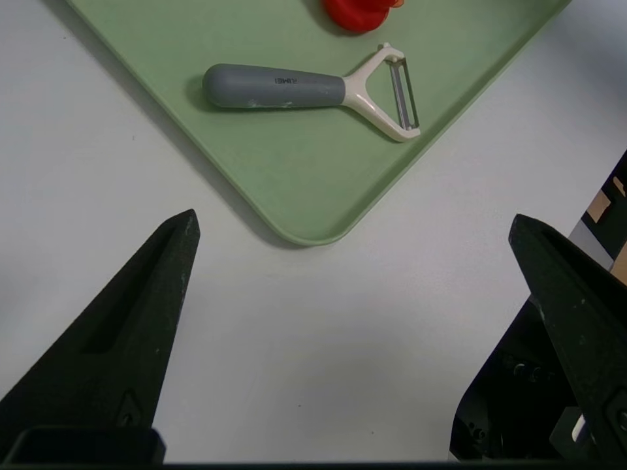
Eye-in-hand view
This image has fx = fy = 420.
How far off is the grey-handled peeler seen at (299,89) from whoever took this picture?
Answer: Approximately 24.5 cm.
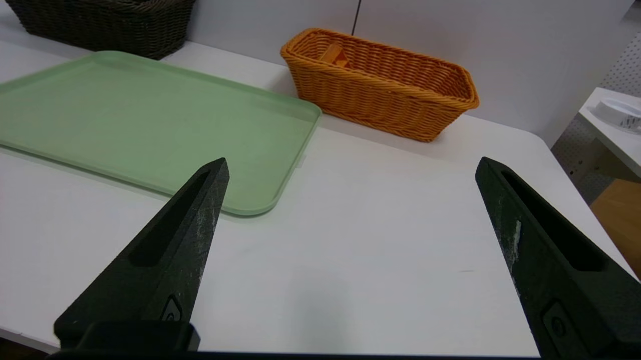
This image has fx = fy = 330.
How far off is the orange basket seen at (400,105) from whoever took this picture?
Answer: Approximately 46.1 cm.
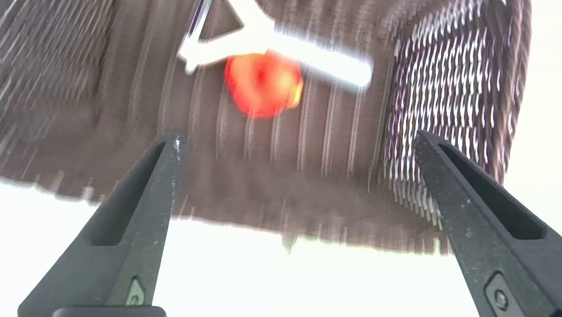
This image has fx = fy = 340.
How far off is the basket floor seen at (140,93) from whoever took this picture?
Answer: Approximately 25.3 cm.
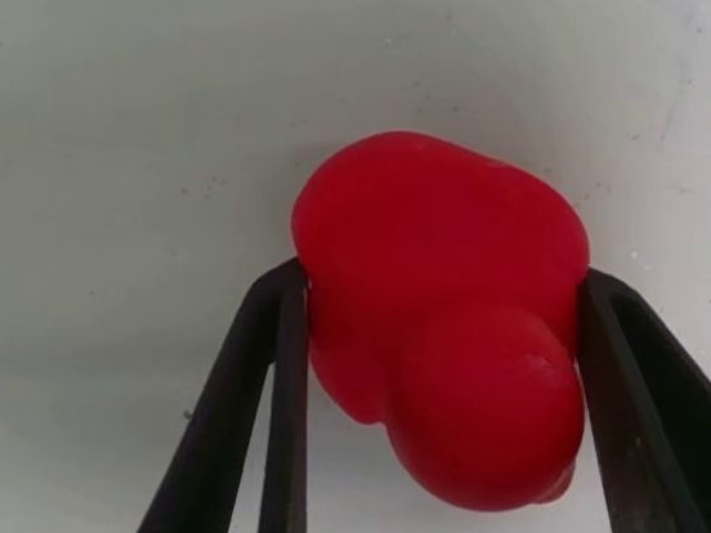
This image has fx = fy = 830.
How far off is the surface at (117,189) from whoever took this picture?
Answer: Approximately 13.8 cm.
